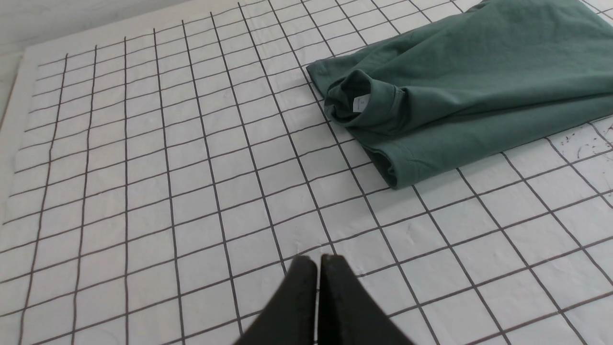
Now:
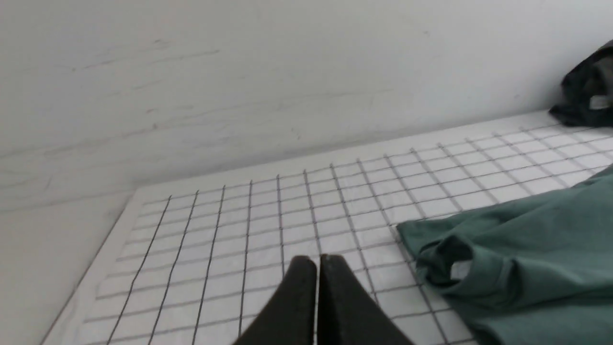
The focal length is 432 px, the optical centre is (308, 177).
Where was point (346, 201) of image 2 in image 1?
[258, 44]
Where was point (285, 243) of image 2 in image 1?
[200, 95]
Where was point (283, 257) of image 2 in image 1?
[200, 111]
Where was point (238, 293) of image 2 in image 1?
[161, 149]
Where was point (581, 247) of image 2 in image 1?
[466, 70]
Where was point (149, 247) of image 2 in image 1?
[58, 115]
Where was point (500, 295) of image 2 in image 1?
[393, 122]
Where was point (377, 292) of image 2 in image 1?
[292, 133]
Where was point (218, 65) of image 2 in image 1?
out of view
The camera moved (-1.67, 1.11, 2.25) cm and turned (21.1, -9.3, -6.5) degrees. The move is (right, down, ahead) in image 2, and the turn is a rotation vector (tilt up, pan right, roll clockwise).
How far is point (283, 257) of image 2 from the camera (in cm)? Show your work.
Match in image 1: (200, 111)
Lens distortion: small
With the camera's turn undone = (200, 111) rotated by (-21.1, 9.3, 6.5) degrees = (271, 264)
Disparity in x = 271 - 283 = -12 px
Pixels from centre = 271 - 308 = -37 px
Depth = (focal length · move right - pixels from centre · move ahead) / disparity = (432 · (-1.67) - (-37) · 2.25) / (-12) = (-721.44 - (-83.25)) / (-12) = -638.19 / (-12) = 53.2 cm
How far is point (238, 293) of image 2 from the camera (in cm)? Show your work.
Match in image 1: (161, 149)
Lens distortion: small
With the camera's turn undone = (161, 149) rotated by (-21.1, 9.3, 6.5) degrees = (227, 297)
Disparity in x = 227 - 238 = -11 px
Pixels from centre = 227 - 308 = -81 px
Depth = (focal length · move right - pixels from centre · move ahead) / disparity = (432 · (-1.67) - (-81) · 2.25) / (-11) = (-721.44 - (-182.25)) / (-11) = -539.19 / (-11) = 49.0 cm
